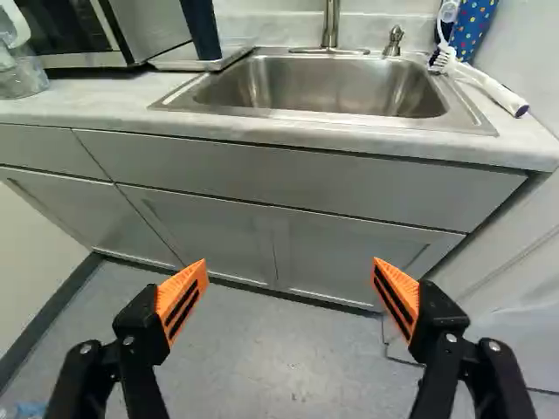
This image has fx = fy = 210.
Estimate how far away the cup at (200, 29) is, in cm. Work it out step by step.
Physical size ~ 7.1 cm
Edge pixels: (190, 31), (215, 27)
Apparent size = sqrt((215 - 190)**2 + (31 - 27)**2) = 25 px
Depth = focal length * physical size / apparent size = 210 * 7.1 / 25 = 59.6 cm
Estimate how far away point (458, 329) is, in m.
0.108
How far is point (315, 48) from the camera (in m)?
0.673
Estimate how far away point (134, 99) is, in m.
0.452
